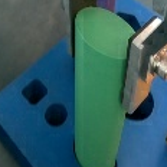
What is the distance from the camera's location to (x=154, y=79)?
25.6cm

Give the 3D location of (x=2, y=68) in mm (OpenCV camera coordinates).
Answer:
(-105, -14, 298)

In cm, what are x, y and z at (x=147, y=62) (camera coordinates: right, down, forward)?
(3.2, -0.8, 11.3)

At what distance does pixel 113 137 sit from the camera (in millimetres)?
167

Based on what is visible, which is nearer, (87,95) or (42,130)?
(87,95)

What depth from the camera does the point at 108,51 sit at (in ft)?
0.416

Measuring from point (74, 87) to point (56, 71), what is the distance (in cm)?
2.7

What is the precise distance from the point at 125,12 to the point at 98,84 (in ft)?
0.671

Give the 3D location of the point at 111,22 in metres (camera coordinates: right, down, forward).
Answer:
(0.018, -0.028, 0.144)

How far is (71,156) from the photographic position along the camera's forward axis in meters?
0.204

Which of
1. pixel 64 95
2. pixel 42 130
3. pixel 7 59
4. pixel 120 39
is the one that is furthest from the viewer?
pixel 7 59

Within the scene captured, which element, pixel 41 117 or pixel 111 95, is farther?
pixel 41 117

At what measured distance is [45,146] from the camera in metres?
0.209

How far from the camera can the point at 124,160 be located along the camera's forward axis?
0.665 feet

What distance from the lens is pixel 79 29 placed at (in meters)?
0.134

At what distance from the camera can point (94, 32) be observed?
13.4cm

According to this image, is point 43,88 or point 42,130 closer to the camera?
point 42,130

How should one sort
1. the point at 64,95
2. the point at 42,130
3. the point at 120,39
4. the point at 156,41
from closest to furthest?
the point at 156,41
the point at 120,39
the point at 42,130
the point at 64,95

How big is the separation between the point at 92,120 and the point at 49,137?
72 mm

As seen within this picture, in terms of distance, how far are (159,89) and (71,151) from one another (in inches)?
4.41

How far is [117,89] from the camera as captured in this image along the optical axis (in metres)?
0.139

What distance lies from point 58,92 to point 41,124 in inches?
1.37

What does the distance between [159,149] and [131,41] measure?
124 mm
